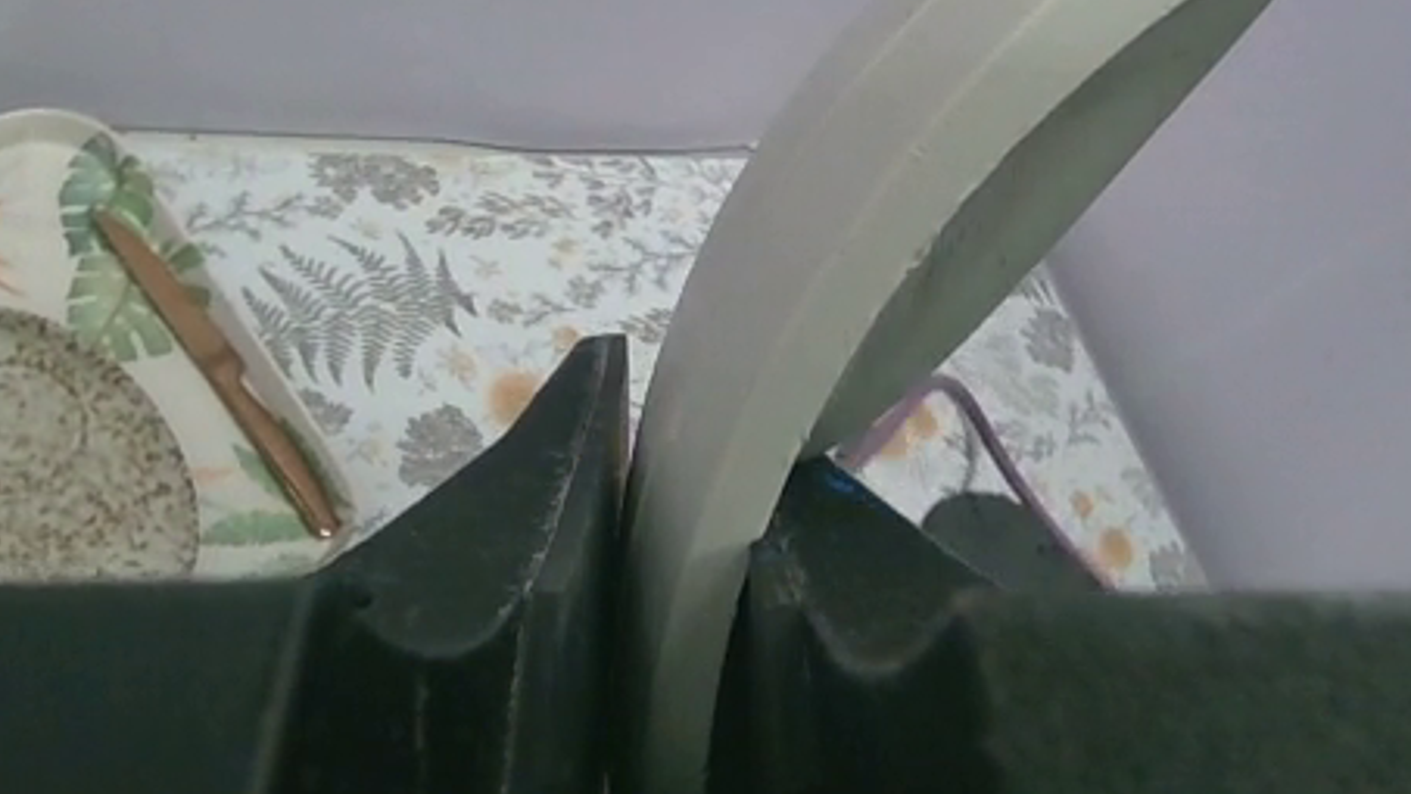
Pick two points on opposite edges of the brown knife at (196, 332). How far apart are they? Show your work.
Actual size ≈ 21.2 cm
Edges: (114, 215), (336, 530)
Apparent size = √((336 - 114)² + (530 - 215)²) = 385 px
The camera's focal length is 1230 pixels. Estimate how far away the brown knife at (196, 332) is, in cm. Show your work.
Distance from the camera = focal length · actual size / apparent size = 1230 · 21.2 / 385 = 67.7 cm
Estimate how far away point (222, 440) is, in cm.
61.9
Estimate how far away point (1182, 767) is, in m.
0.03
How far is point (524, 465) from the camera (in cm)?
10.3
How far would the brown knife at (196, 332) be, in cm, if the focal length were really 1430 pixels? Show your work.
Distance from the camera = focal length · actual size / apparent size = 1430 · 21.2 / 385 = 78.7 cm
